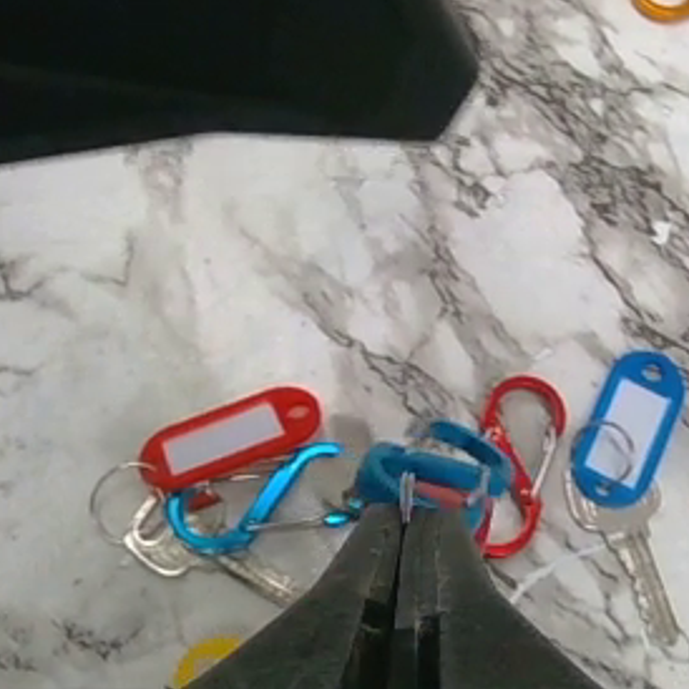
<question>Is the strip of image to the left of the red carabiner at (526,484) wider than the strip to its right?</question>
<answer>Yes</answer>
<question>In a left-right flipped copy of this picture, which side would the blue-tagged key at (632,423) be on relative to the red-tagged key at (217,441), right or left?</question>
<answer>Left</answer>
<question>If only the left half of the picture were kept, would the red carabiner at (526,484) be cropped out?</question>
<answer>Yes</answer>
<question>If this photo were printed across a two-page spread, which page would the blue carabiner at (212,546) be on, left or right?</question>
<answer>Left</answer>
